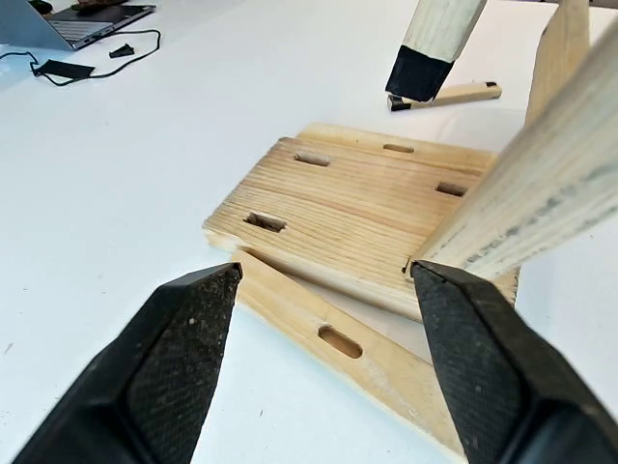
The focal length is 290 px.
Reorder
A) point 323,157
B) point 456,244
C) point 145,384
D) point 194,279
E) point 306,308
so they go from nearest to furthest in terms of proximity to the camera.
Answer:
1. point 145,384
2. point 194,279
3. point 456,244
4. point 306,308
5. point 323,157

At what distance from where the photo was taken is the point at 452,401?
2.86 inches

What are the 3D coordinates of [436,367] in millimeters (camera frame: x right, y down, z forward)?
(34, 33, 82)

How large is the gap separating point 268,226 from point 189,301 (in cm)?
16.8

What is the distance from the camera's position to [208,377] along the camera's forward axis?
77 millimetres

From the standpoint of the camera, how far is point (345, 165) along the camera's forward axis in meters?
0.26

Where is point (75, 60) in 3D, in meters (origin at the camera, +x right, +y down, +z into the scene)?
(-0.444, -0.351, 0.534)

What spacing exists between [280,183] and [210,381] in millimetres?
195

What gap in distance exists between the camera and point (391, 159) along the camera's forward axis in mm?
257

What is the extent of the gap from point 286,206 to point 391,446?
17.3 centimetres

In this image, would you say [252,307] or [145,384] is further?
[252,307]

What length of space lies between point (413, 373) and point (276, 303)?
0.09 m

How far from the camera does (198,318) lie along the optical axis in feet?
0.24

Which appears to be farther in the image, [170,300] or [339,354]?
[339,354]

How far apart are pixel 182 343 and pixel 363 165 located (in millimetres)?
223

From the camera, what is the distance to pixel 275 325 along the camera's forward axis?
184mm

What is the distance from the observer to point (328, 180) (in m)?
0.25

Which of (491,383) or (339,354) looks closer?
(491,383)

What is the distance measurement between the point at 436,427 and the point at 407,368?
29 millimetres

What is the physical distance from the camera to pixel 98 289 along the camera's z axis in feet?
0.81

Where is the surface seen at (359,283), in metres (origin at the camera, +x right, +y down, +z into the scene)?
(0.029, 0.022, 0.192)

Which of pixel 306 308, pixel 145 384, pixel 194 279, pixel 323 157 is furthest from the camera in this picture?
pixel 323 157

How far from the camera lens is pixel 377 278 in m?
0.19
